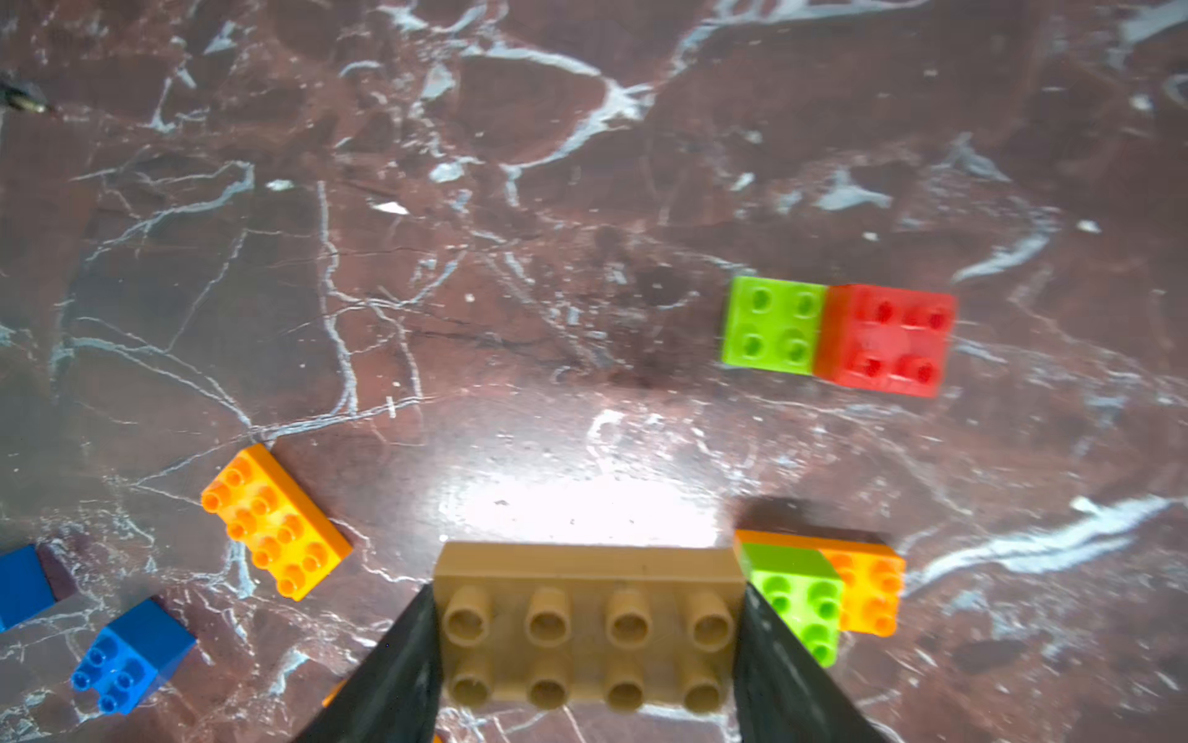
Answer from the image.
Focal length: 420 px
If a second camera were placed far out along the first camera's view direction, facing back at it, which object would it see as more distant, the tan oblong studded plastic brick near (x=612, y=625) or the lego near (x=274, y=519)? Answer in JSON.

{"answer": "the tan oblong studded plastic brick"}

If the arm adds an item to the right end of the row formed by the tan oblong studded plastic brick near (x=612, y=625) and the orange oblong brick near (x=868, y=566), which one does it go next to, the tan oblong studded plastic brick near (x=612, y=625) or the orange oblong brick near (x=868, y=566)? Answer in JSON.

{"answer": "the orange oblong brick"}

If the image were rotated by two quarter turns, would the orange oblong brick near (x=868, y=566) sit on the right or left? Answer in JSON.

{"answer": "left"}

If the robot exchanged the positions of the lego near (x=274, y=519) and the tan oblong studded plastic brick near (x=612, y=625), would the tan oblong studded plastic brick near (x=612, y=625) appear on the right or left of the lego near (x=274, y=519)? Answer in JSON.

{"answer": "left"}

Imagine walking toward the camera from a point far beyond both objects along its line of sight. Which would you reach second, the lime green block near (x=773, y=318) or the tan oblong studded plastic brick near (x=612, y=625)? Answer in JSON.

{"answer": "the tan oblong studded plastic brick"}

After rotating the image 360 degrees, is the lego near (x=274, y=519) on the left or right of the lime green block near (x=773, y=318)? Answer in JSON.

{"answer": "left"}

